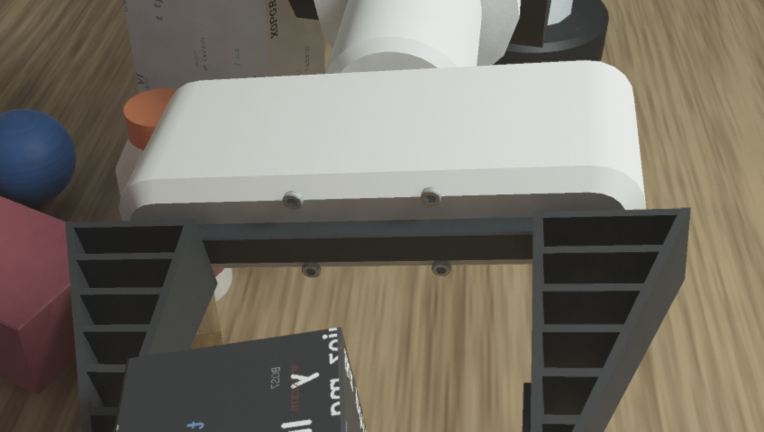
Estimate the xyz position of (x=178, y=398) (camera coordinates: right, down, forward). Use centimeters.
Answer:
(-3.9, 3.5, 18.4)

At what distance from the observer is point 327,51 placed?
0.651 meters

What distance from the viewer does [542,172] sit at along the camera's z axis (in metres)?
0.225

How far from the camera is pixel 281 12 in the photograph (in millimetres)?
408

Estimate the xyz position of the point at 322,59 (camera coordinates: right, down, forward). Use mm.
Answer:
(-28, -72, 445)

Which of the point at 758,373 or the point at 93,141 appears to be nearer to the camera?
the point at 758,373

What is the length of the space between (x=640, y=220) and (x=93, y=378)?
0.125m

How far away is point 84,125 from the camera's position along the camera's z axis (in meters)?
0.577

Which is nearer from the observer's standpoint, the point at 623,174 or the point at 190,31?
the point at 623,174

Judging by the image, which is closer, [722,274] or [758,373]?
[758,373]

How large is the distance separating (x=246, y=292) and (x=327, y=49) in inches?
9.46

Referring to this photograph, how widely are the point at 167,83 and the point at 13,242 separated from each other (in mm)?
106

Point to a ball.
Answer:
(34, 157)

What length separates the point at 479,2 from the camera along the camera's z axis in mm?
313

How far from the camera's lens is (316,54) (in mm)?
440

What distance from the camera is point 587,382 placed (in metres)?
0.189

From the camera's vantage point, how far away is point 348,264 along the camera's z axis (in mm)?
248

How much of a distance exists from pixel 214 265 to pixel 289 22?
187 millimetres
